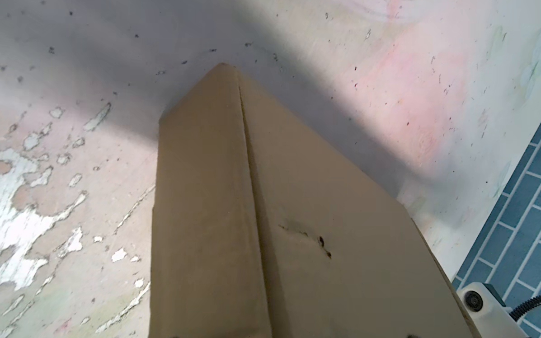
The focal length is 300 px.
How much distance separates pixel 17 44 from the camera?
13.1cm

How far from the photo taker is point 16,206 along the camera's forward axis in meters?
0.150

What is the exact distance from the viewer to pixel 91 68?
14.8 cm

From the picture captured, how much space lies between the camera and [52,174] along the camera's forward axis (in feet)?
0.504

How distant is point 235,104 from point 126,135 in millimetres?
63

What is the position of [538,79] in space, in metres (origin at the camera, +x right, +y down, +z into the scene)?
(0.483, -0.150, 0.514)

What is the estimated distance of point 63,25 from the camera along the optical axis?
13.7 centimetres

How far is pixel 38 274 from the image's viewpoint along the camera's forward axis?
166 mm

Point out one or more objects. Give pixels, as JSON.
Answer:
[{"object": "box", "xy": [293, 230]}]

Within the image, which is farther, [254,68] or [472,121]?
[472,121]

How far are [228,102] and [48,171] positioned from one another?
9.0 centimetres

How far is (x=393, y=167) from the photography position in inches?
13.08

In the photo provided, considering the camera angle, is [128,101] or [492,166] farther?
[492,166]

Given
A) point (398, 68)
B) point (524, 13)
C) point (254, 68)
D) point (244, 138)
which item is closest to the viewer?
point (244, 138)

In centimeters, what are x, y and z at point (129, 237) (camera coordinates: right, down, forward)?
(-8.2, 3.8, 18.6)

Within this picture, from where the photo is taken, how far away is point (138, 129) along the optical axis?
16.8 cm

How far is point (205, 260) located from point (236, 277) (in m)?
0.017

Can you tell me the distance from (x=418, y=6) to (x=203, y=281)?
0.277 meters
